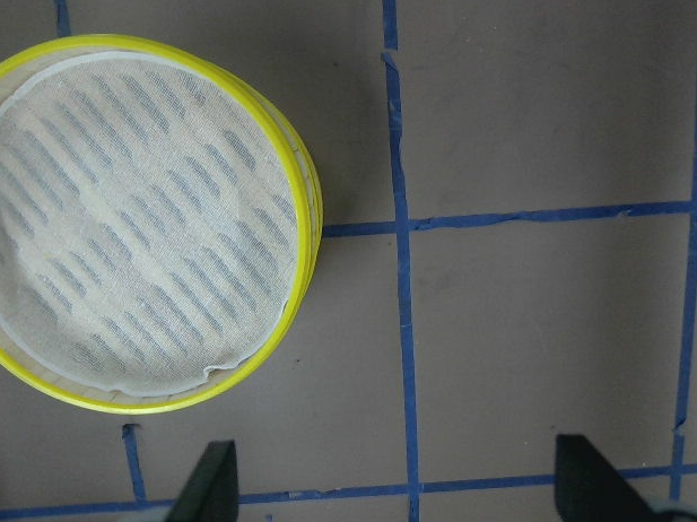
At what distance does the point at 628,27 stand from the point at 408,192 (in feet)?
0.67

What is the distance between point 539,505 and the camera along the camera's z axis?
1.564 ft

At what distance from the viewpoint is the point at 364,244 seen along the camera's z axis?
1.395 feet

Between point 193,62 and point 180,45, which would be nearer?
point 193,62

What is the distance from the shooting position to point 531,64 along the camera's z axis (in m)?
0.40

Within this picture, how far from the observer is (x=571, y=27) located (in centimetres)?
38.9

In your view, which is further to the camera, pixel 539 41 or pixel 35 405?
pixel 35 405

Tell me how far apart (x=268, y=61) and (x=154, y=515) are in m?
0.41

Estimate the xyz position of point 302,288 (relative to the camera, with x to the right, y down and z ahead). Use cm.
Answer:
(-2.7, 1.6, 30.8)

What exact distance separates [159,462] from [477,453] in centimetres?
28.2

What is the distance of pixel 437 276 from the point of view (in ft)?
1.41

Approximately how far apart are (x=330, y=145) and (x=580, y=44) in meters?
0.20

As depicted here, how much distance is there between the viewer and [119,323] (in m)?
0.35

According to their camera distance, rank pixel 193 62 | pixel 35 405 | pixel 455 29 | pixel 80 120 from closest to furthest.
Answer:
pixel 193 62 → pixel 80 120 → pixel 455 29 → pixel 35 405

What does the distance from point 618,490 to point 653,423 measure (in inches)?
16.31

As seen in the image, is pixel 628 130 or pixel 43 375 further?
pixel 628 130

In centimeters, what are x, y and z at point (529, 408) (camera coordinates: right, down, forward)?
(15.7, 12.9, 45.6)

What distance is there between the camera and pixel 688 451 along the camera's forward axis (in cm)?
46.5

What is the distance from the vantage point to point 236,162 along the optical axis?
0.32m

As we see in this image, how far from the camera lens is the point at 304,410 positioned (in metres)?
0.46

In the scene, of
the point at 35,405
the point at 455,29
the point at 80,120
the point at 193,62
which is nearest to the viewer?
the point at 193,62

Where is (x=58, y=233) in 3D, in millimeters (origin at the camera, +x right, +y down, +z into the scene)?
(-184, -18, 334)

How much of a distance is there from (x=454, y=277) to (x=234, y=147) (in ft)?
0.68
